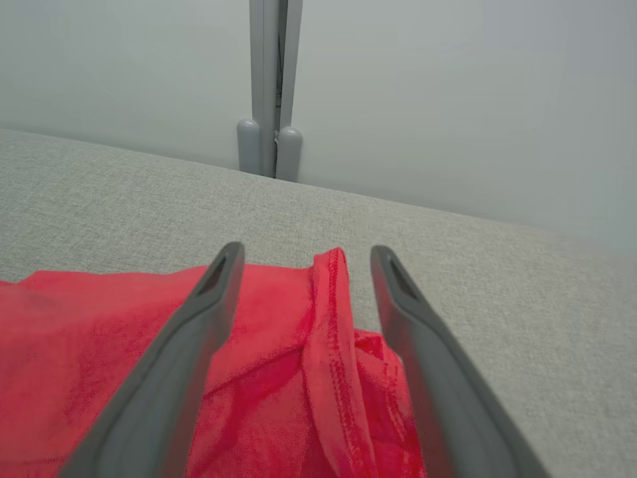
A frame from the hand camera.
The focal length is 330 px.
Looking at the red hem @ x=329, y=299 and the spot at x=148, y=141, what sits nearer the lens is the red hem @ x=329, y=299.
Judging by eye, the spot at x=547, y=391 is 7.3 inches from the camera.
The estimated depth of the spot at x=281, y=165 from the camera is 22.5 inches.
Between the spot at x=137, y=208 and the red hem @ x=329, y=299, the distance is 6.4 inches.
Judging by eye, the spot at x=24, y=249 is 7.5 inches from the camera.
